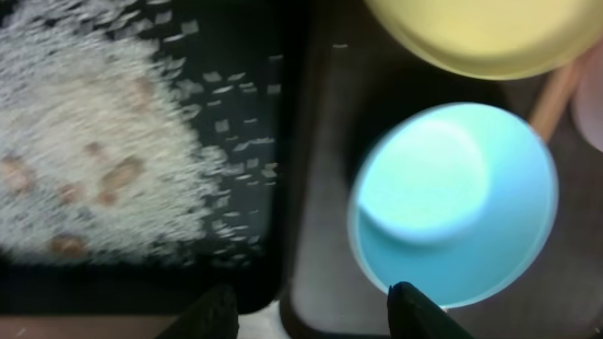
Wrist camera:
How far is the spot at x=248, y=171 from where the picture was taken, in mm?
approximately 223 mm

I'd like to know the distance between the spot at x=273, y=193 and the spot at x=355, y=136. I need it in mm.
approximately 63 mm

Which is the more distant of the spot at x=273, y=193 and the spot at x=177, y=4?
the spot at x=273, y=193

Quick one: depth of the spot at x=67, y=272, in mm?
approximately 222 mm

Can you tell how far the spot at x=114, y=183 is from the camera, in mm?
approximately 213 mm

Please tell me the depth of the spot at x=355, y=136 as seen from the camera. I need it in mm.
approximately 226 mm

